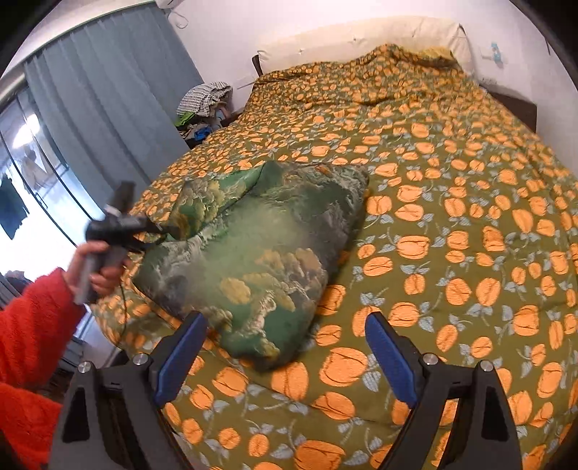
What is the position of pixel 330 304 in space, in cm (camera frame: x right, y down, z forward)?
(6.1, 7.4, 28.0)

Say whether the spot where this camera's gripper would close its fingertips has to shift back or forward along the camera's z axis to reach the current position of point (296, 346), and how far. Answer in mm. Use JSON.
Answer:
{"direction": "forward", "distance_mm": 105}

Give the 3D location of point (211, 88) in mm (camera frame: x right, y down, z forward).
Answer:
(-759, -1673, 1786)

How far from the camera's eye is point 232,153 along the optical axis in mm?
861

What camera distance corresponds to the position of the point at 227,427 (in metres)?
0.200

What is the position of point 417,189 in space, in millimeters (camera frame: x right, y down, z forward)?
(250, -111, 352)

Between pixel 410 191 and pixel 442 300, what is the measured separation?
0.225m

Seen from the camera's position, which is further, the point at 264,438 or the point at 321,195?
the point at 321,195

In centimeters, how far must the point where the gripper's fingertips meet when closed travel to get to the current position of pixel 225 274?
13.6

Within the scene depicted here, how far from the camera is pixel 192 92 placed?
1799mm

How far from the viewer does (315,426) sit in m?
0.181

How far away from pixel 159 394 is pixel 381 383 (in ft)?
0.698

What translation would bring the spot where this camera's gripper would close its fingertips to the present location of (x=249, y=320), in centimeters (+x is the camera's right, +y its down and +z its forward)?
(-3.9, 4.2, 10.1)

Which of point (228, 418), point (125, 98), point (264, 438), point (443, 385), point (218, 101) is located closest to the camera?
point (443, 385)

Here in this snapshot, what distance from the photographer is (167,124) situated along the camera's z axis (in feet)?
5.266

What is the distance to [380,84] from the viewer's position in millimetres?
898

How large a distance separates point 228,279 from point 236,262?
2.2 cm

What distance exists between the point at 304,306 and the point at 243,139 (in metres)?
0.970

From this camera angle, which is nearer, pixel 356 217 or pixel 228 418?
pixel 228 418

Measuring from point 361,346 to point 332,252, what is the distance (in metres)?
0.127

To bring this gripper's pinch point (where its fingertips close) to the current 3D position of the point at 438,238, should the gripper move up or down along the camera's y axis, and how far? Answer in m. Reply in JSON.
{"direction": "up", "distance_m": 0.051}

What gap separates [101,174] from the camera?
1.308m

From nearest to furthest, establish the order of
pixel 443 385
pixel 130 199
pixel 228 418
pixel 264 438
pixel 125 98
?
pixel 443 385 < pixel 264 438 < pixel 228 418 < pixel 130 199 < pixel 125 98

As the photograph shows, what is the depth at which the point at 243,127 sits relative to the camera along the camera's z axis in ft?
3.973

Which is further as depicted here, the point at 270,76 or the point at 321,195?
the point at 270,76

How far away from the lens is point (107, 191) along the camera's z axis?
4.581 ft

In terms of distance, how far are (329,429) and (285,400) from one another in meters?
0.063
